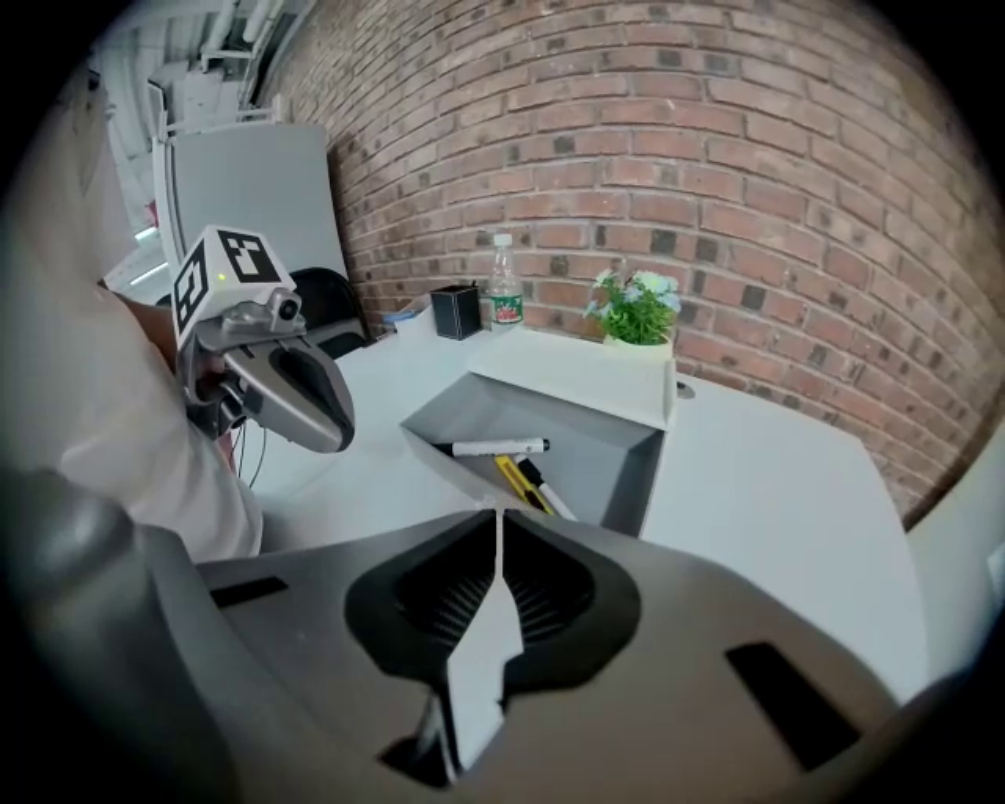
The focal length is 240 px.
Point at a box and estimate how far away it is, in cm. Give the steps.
Pixel: (456, 302)
Endpoints: (453, 286), (461, 337)
Size in pixels = sqrt((461 - 453)^2 + (337 - 286)^2) = 52 px
True size: about 12.0 cm
Distance = focal length * true size / size in pixels = 240 * 12.0 / 52 = 55.4 cm
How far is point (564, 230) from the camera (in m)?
0.388
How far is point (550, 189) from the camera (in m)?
0.352
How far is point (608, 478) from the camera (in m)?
0.230
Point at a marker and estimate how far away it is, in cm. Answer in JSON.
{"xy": [518, 445], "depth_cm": 25.7}
